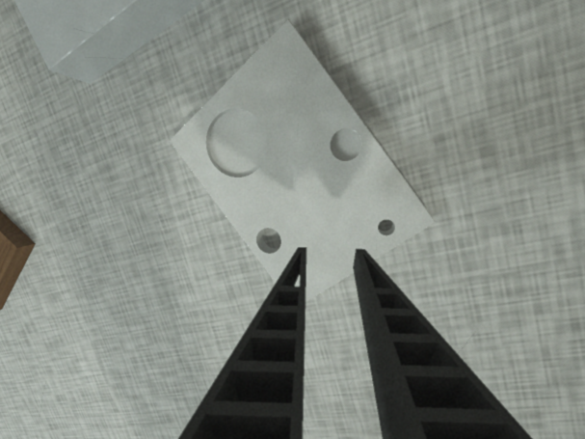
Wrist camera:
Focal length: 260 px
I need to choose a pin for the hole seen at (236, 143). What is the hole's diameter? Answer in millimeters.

38 mm

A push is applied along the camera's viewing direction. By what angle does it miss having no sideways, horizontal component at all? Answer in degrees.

18 deg

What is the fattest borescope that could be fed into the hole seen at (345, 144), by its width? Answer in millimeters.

17 mm

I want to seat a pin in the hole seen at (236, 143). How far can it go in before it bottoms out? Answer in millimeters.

4 mm

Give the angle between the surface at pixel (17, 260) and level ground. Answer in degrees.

90 deg

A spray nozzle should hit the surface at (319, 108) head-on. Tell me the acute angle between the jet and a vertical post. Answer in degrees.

0 deg

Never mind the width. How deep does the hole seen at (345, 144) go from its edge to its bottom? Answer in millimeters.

5 mm

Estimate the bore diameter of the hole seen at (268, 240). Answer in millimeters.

16 mm

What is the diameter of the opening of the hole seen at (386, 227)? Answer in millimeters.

9 mm

